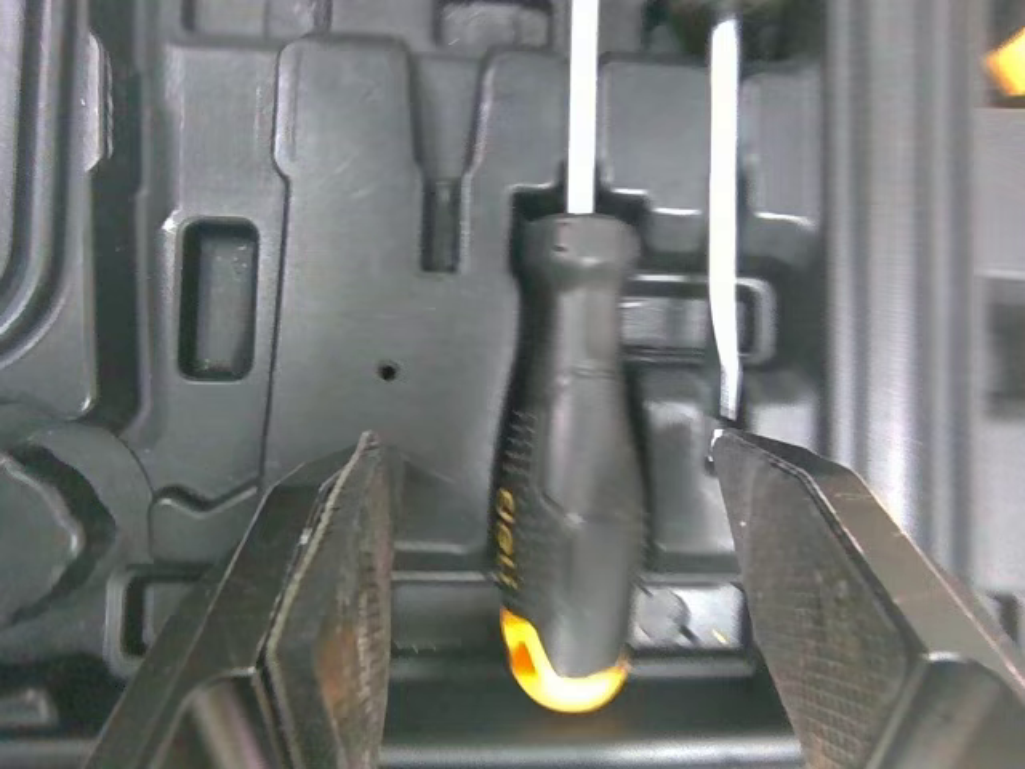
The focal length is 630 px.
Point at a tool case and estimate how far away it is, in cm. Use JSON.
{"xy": [268, 201], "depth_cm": 11.9}
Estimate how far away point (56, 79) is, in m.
0.105
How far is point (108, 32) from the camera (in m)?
0.110
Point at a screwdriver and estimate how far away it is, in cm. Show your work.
Pixel: (567, 497)
Endpoints: (569, 88), (569, 712)
Size in the image = 712 − 88 = 624 px
Physical size ≈ 10.9 cm
Distance = focal length × physical size / size in the image = 630 × 10.9 / 624 = 11.0 cm
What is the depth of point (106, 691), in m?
0.110
